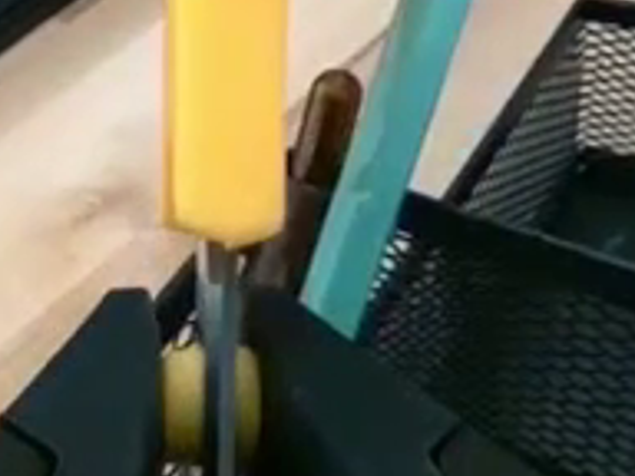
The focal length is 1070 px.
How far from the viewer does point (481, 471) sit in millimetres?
72

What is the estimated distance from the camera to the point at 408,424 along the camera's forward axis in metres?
0.079

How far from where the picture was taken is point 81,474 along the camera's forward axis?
67mm

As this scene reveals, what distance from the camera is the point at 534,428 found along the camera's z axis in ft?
0.659

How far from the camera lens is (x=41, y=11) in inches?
11.93

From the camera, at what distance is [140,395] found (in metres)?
0.081

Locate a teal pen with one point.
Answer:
(418, 1)

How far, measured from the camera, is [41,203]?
251 millimetres
